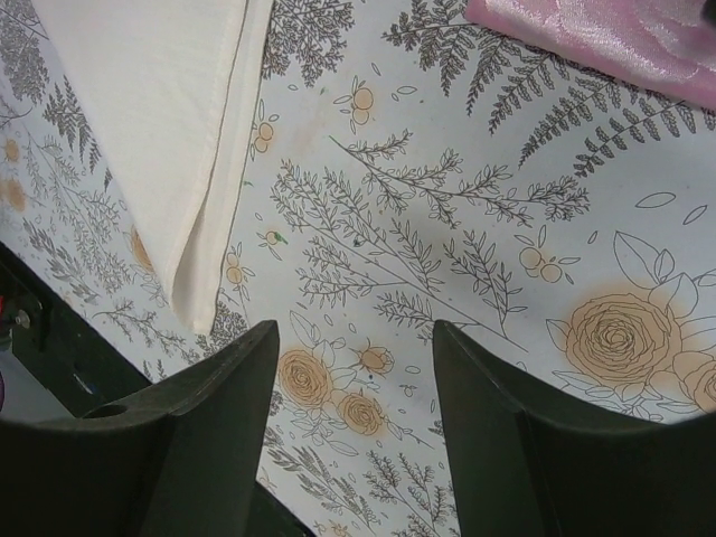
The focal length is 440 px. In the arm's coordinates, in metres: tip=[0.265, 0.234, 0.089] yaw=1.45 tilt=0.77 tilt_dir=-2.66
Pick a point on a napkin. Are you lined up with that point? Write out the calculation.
Napkin: pixel (162, 72)
Spot straight below the gripper: (431, 278)
Error right in the image ≈ -0.170 m
Error up in the image ≈ 0.106 m
Image right, in the arm's axes = (cos(yaw), sin(yaw)) = (cos(1.45), sin(1.45)) = (0.121, 0.993)
Image up, in the arm's axes = (-sin(yaw), cos(yaw)) = (-0.993, 0.121)
Move = error right · image right + error up · image up = -0.170 · (0.121, 0.993) + 0.106 · (-0.993, 0.121) = (-0.126, -0.156) m
Target = tip + move = (0.265, 0.234) + (-0.126, -0.156) = (0.139, 0.078) m
Length of the move = √((-0.126)² + (-0.156)²) = 0.201 m
Lined up (within 0.02 m)? 0.201 ≥ 0.02, so no
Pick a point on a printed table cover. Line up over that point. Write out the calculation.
Printed table cover: pixel (443, 172)
Spot straight below the gripper: (431, 278)
Error right in the image ≈ 0.004 m
Error up in the image ≈ 0.050 m
Image right, in the arm's axes = (cos(yaw), sin(yaw)) = (cos(1.45), sin(1.45)) = (0.121, 0.993)
Image up, in the arm's axes = (-sin(yaw), cos(yaw)) = (-0.993, 0.121)
Move = error right · image right + error up · image up = 0.004 · (0.121, 0.993) + 0.050 · (-0.993, 0.121) = (-0.049, 0.010) m
Target = tip + move = (0.265, 0.234) + (-0.049, 0.010) = (0.216, 0.244) m
Length of the move = √((-0.049)² + 0.010²) = 0.050 m
Lined up before moving (within 0.02 m)? 0.050 ≥ 0.02, so no
